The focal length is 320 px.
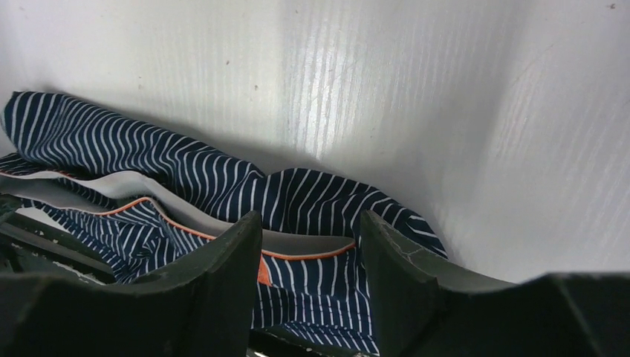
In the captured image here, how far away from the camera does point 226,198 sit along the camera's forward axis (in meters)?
0.18

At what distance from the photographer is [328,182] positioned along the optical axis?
0.552ft

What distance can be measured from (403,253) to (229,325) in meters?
0.05

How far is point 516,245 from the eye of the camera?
0.15 metres

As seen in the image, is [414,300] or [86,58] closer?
[414,300]

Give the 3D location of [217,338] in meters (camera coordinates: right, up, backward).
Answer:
(-0.024, -0.040, -0.080)

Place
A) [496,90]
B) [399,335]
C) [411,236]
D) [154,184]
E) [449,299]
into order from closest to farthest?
[449,299]
[399,335]
[496,90]
[411,236]
[154,184]

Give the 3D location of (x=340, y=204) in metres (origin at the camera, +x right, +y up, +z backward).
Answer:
(0.014, -0.013, -0.165)

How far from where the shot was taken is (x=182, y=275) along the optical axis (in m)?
0.07

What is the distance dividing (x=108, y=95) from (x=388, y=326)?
0.23 m

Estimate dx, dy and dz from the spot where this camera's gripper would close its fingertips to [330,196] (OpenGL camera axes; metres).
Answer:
(0.010, 0.008, -0.018)

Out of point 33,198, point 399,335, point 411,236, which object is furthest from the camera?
point 33,198

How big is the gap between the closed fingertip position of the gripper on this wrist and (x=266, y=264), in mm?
37

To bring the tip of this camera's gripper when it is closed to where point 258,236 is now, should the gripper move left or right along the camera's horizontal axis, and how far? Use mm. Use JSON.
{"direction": "left", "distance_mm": 22}

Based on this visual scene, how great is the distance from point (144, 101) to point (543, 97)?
21.4 cm

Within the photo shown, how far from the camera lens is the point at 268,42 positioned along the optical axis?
6.23 inches

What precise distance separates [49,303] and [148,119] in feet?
0.65

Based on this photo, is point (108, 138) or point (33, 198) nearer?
point (108, 138)

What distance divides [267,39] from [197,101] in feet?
0.20

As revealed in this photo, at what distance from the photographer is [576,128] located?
123 mm

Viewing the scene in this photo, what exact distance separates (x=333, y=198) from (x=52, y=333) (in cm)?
13.8

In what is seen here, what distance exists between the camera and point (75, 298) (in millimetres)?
38

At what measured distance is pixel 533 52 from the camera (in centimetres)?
12.0

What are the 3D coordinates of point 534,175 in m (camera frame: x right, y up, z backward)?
(0.094, 0.002, -0.135)

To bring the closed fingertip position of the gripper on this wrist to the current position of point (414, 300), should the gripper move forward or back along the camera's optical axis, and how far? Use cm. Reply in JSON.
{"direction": "back", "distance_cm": 7.9}

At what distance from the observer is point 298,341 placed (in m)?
0.25

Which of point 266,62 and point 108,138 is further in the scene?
point 108,138
